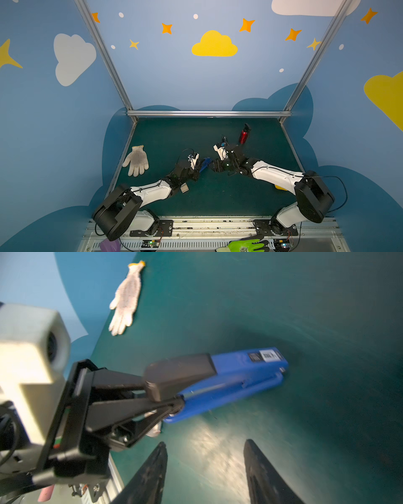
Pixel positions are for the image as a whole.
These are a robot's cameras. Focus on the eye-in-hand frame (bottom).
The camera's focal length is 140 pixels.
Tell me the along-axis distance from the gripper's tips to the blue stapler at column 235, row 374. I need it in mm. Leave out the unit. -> 55
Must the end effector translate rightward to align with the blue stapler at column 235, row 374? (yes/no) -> Yes
